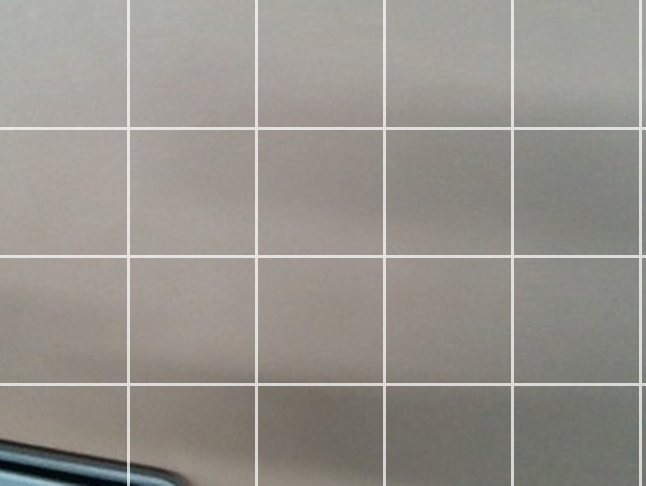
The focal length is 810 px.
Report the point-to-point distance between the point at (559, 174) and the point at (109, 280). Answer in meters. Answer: 0.144 meters
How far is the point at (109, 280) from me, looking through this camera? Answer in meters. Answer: 0.260 meters
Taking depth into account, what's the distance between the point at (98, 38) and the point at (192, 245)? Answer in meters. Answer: 0.071 meters
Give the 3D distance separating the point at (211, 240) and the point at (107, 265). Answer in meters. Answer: 0.036 meters
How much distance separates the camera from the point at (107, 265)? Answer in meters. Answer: 0.258 meters
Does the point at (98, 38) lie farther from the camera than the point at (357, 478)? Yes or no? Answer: No
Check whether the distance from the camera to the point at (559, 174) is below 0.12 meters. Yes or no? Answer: No
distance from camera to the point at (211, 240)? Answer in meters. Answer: 0.257 meters
